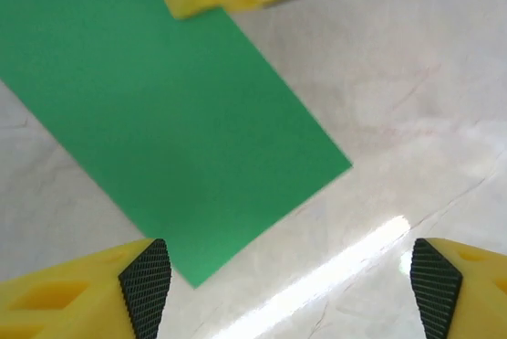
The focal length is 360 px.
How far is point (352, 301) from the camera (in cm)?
17.8
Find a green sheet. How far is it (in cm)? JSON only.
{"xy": [96, 47], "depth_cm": 15.3}
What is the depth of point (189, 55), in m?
0.15
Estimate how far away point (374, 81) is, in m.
0.20
